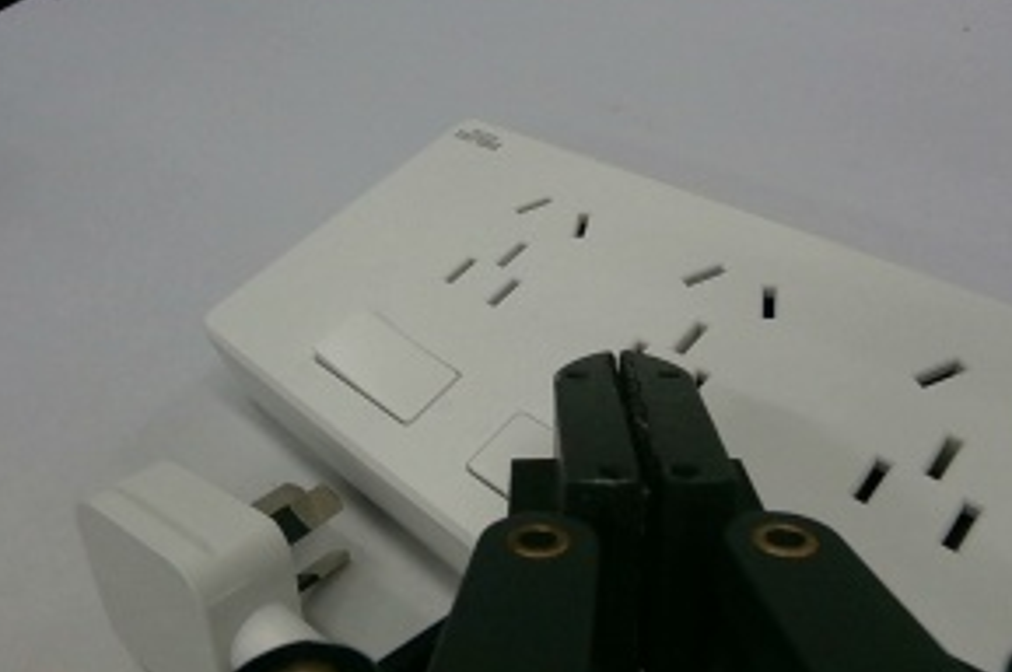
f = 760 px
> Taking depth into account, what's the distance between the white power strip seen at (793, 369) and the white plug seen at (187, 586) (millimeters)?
97
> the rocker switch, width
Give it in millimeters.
13
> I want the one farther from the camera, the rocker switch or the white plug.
rocker switch
